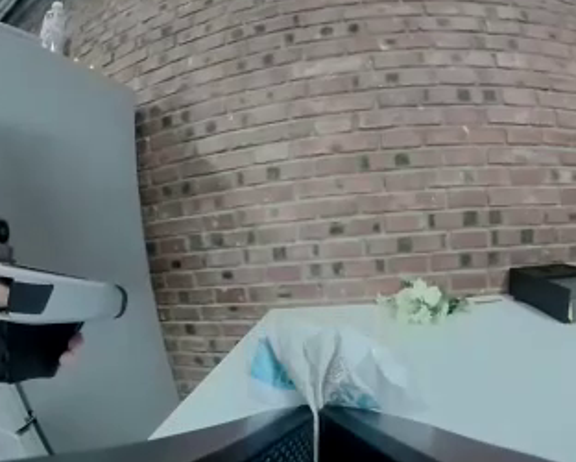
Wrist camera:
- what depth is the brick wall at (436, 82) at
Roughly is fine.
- about 0.69 metres
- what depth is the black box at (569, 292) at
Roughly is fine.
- about 0.41 metres
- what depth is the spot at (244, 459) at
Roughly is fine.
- about 0.06 metres
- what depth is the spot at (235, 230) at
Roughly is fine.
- about 0.87 metres
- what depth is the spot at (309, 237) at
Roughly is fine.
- about 0.81 metres
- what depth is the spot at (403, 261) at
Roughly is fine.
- about 0.74 metres
